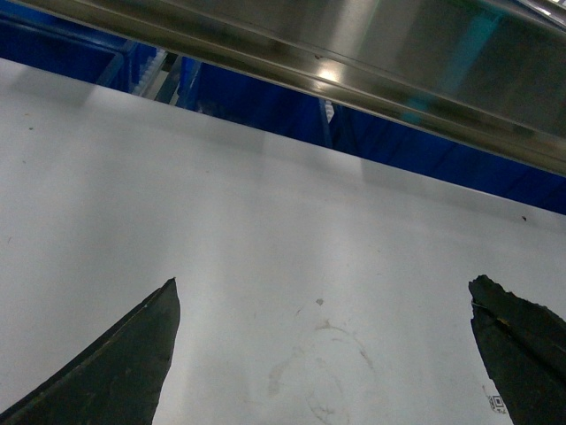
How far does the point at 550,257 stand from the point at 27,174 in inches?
20.11

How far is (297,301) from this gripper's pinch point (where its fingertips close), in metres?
0.170

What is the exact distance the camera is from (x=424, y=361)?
273 millimetres

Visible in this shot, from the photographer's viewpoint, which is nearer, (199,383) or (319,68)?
(199,383)

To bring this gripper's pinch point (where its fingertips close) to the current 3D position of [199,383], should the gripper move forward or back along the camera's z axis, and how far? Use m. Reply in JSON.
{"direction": "forward", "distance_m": 0.113}

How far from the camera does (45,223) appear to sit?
23.9cm

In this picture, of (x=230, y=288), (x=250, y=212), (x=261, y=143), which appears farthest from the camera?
(x=261, y=143)

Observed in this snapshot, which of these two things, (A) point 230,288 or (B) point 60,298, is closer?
(B) point 60,298

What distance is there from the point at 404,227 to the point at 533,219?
0.671ft

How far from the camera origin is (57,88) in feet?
1.005

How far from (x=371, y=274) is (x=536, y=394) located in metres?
0.227

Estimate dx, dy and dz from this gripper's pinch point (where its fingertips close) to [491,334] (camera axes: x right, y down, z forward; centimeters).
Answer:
(4.3, 0.7, -0.9)

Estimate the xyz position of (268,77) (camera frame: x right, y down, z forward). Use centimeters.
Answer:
(-1.7, -11.3, 27.8)

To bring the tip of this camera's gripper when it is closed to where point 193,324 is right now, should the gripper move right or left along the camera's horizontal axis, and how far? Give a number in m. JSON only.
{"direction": "left", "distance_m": 0.072}

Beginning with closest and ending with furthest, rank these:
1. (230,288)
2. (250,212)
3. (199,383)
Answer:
(199,383)
(230,288)
(250,212)

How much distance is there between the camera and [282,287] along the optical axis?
0.269m

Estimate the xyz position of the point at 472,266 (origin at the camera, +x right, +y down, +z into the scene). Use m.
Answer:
(0.181, 0.044, 0.352)

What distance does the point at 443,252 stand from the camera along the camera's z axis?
34.9 cm

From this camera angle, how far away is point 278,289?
0.267 meters

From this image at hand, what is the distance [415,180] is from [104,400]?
1.249 feet

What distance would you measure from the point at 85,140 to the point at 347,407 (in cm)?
28.1

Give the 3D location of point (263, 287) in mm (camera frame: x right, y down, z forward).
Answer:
(-19, 49, 264)

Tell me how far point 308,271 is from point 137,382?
21.2cm

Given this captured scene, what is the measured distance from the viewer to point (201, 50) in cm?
26.6

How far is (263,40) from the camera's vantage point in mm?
256

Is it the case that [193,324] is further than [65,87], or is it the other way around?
[65,87]

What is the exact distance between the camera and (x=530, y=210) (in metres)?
0.442
